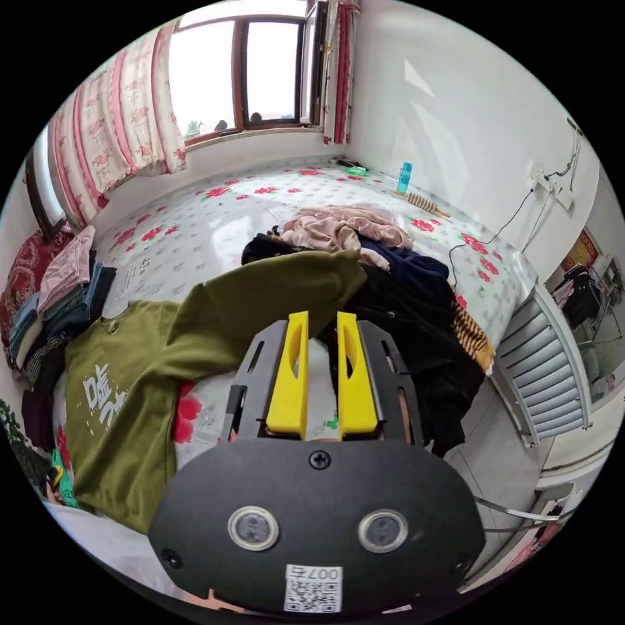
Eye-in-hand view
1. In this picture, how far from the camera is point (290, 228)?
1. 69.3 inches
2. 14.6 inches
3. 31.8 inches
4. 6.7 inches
3.
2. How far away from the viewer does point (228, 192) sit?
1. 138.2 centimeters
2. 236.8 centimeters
1.
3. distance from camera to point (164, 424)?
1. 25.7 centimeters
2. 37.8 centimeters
2.
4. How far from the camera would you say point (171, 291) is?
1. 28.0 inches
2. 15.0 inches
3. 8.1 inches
1.
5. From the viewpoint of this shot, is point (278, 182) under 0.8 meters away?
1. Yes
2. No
2.
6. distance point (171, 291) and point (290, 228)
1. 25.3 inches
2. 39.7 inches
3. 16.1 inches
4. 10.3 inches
1.
